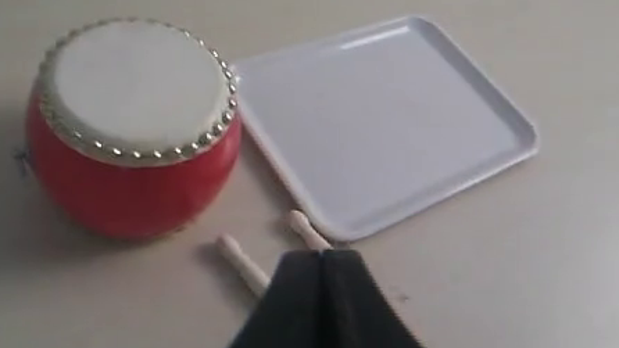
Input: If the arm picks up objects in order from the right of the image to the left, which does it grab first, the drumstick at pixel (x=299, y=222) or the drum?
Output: the drumstick
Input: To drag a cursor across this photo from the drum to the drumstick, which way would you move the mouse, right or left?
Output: right
